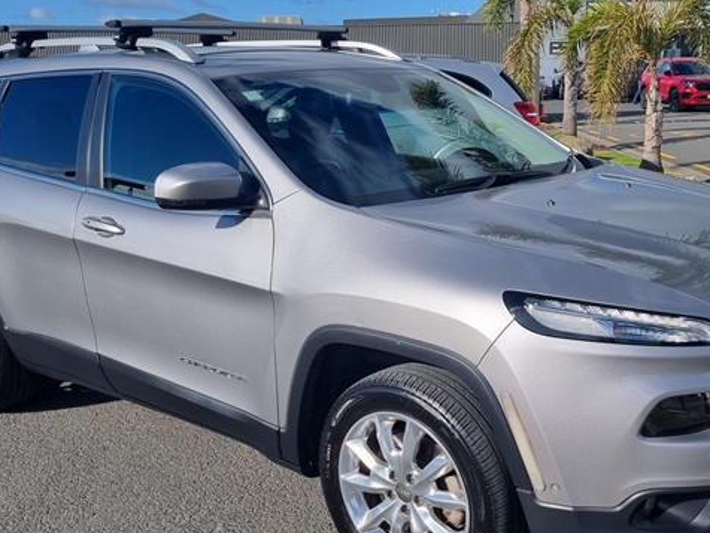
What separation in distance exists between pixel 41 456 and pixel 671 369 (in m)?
3.28

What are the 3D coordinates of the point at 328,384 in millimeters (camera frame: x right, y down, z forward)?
(-96, 436, 3754)

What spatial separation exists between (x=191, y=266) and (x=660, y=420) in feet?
6.32

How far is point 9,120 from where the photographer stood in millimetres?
5293

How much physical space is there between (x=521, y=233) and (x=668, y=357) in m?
0.73

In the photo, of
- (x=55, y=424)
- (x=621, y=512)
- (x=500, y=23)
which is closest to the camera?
(x=621, y=512)

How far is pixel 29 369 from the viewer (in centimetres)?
524

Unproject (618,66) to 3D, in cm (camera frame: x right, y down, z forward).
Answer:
(345, -261, 1332)

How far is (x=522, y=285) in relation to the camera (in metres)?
3.10

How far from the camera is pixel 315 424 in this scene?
3.80 metres

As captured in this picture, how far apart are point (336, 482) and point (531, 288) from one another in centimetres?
105

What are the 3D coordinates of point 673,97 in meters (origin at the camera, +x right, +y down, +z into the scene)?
(10.48, -5.55, 33.30)

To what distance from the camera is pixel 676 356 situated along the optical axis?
114 inches

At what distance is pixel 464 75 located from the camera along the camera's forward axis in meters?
9.27

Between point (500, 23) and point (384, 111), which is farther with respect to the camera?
point (500, 23)

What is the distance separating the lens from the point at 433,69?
509cm

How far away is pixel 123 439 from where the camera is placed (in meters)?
5.17

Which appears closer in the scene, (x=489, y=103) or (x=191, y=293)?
(x=191, y=293)

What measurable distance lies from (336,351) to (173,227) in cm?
93

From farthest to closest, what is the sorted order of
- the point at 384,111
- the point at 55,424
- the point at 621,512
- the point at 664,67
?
the point at 664,67, the point at 55,424, the point at 384,111, the point at 621,512

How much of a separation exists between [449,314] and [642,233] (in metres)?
0.85

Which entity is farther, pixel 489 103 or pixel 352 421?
pixel 489 103

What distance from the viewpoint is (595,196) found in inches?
159
